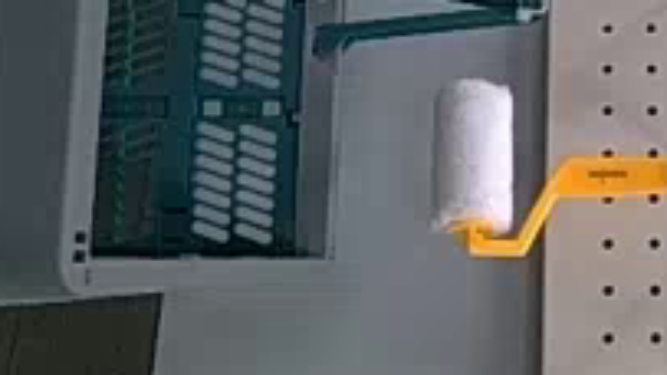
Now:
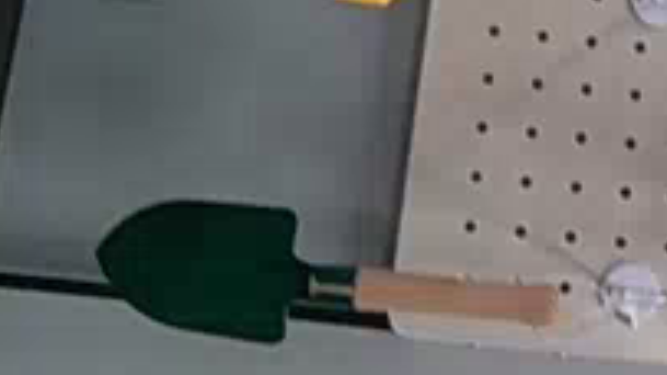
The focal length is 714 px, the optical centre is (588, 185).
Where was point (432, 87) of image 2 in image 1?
[556, 304]
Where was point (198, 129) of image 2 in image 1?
[336, 361]
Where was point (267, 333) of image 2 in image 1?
out of view
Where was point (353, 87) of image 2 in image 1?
[476, 304]
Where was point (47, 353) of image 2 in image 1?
out of view
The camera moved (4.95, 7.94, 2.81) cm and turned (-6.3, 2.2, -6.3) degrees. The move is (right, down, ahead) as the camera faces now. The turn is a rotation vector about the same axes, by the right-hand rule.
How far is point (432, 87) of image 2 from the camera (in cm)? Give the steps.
In image 1: (556, 304)
Lens distortion: small
Corrected for the turn = (556, 304) rotated by (6.3, -2.2, 6.3) degrees = (521, 219)
Parallax in y = 219 - 87 = 132 px
Pixels from centre = 219 - 185 = 34 px
Depth = (focal length × move down - pixels from centre × move ahead) / parallax = (714 × 7.94 - 34 × 2.81) / 132 = (5669.16 - 95.54) / 132 = 5573.62 / 132 = 42.2 cm
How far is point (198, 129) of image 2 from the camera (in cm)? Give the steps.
In image 1: (336, 361)
Lens distortion: small
Corrected for the turn = (336, 361) rotated by (6.3, -2.2, 6.3) degrees = (296, 252)
Parallax in y = 252 - 129 = 123 px
Pixels from centre = 252 - 185 = 67 px
Depth = (focal length × move down - pixels from centre × move ahead) / parallax = (714 × 7.94 - 67 × 2.81) / 123 = (5669.16 - 188.27) / 123 = 5480.89 / 123 = 44.6 cm
